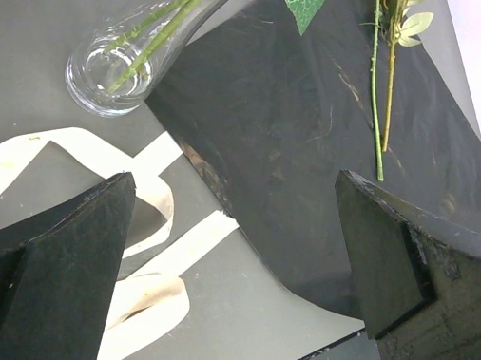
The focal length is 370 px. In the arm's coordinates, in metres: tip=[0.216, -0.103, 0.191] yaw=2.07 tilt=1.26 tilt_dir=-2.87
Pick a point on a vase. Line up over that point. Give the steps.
Vase: at (98, 63)
Where the gripper would land: (104, 215)
Offset right in the picture ≈ -0.024 m
Offset up in the picture ≈ 0.118 m
Picture right, in the arm's axes = (cos(yaw), sin(yaw)) = (cos(2.07), sin(2.07)) = (-0.479, 0.878)
Picture up, in the arm's axes = (-sin(yaw), cos(yaw)) = (-0.878, -0.479)
Move = offset right × picture right + offset up × picture up = -0.024 × (-0.479, 0.878) + 0.118 × (-0.878, -0.479) = (-0.092, -0.078) m
Target = tip + move = (0.216, -0.103) + (-0.092, -0.078) = (0.124, -0.181) m
Distance to move = √((-0.092)² + (-0.078)²) = 0.121 m
Already lined up (within 0.02 m)? 0.121 ≥ 0.02, so no
